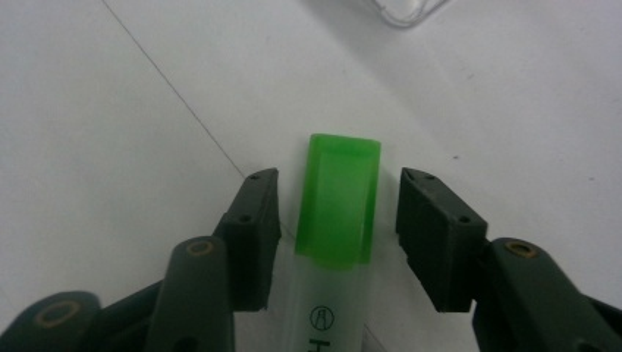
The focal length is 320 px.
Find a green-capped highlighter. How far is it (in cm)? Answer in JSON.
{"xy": [323, 329], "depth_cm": 9.4}
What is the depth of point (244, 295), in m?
0.07
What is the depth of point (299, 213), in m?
0.10
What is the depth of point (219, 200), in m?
0.11
